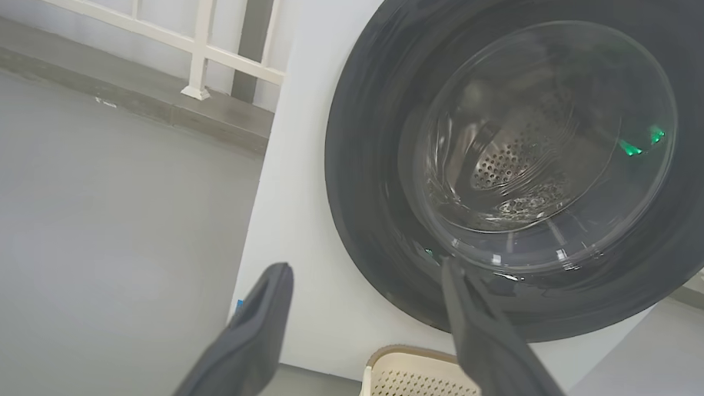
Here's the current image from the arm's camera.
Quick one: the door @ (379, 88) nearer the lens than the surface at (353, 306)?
yes

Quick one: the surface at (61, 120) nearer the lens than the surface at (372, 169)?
no

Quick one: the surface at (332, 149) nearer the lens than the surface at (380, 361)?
yes

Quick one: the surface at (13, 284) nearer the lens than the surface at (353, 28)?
no

